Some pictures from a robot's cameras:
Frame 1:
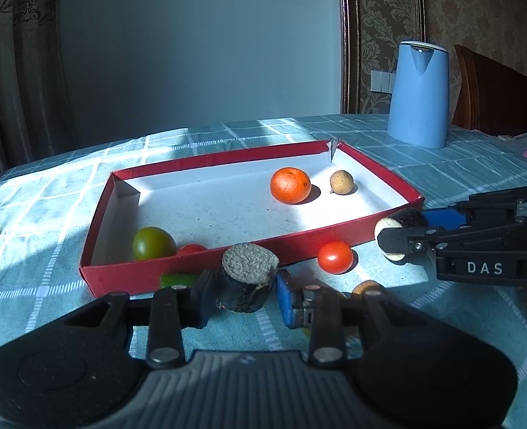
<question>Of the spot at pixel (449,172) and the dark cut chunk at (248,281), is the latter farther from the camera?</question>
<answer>Nope.</answer>
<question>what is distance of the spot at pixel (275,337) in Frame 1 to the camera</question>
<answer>6.5 inches.</answer>
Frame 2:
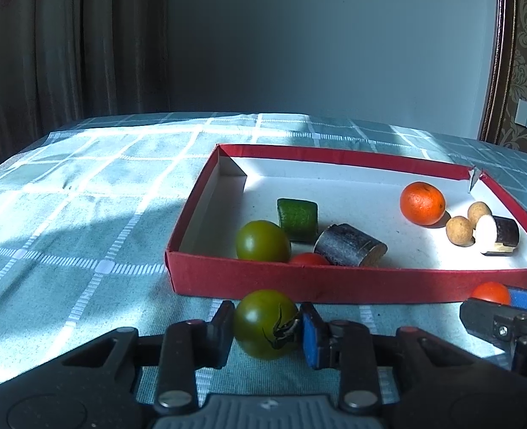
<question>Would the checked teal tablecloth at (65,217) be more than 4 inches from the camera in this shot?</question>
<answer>Yep.</answer>
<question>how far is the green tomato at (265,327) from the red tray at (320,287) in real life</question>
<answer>2.3 inches.</answer>
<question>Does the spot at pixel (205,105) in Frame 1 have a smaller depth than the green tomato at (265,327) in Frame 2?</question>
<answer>Nope.</answer>
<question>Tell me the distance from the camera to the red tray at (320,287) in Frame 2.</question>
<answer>6.9 inches.</answer>
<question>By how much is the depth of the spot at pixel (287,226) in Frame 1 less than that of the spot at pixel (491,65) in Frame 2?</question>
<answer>19.1 inches.</answer>
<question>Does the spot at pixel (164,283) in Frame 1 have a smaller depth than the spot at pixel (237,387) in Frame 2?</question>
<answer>Nope.</answer>
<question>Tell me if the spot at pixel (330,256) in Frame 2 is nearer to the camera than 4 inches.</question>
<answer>Nope.</answer>
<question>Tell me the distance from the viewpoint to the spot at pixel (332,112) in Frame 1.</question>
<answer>45.2 inches.</answer>
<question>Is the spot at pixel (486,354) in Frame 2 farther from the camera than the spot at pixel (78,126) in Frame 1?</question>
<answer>Nope.</answer>
